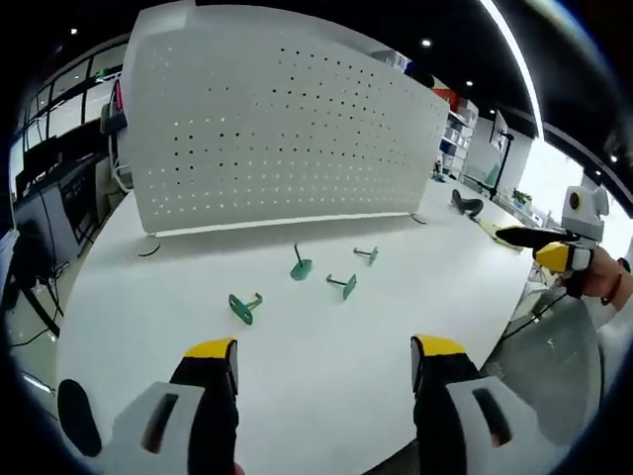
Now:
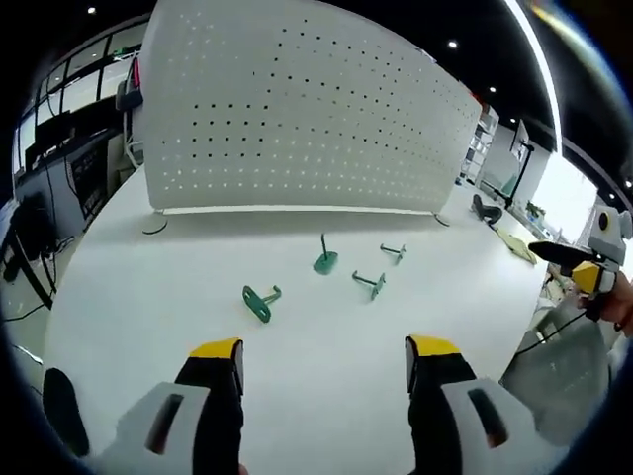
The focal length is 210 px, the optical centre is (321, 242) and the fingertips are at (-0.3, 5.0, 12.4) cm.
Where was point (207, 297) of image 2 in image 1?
[197, 307]
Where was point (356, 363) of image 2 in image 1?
[333, 357]
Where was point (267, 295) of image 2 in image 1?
[249, 301]
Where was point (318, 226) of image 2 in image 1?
[294, 237]
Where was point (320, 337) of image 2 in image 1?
[298, 335]
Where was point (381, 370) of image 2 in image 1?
[360, 365]
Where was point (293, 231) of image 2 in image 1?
[270, 243]
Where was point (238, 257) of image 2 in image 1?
[223, 271]
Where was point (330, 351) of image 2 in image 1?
[308, 347]
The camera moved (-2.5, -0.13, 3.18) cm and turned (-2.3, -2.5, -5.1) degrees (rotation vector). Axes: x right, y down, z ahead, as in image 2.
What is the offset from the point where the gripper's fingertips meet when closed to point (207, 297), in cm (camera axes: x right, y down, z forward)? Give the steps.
Match in image 1: (197, 307)
Lens distortion: too large to triangulate
Estimated depth ≈ 20.1 cm
Right of the camera ≈ -12.6 cm
Down from the camera ≈ 6.1 cm
Offset = (right, down, depth) - fingertips = (-12.6, 6.1, 20.1) - (-0.3, 5.0, 12.4) = (-12.3, 1.1, 7.7) cm
Would the fingertips close on that exact spot? no
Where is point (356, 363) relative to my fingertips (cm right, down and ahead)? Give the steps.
Match in image 1: (333, 357)
Lens distortion: too large to triangulate
Estimated depth ≈ 18.2 cm
Right of the camera ≈ 3.5 cm
Down from the camera ≈ 12.1 cm
Offset = (right, down, depth) - fingertips = (3.5, 12.1, 18.2) - (-0.3, 5.0, 12.4) = (3.8, 7.1, 5.8) cm
Would the fingertips close on that exact spot? no
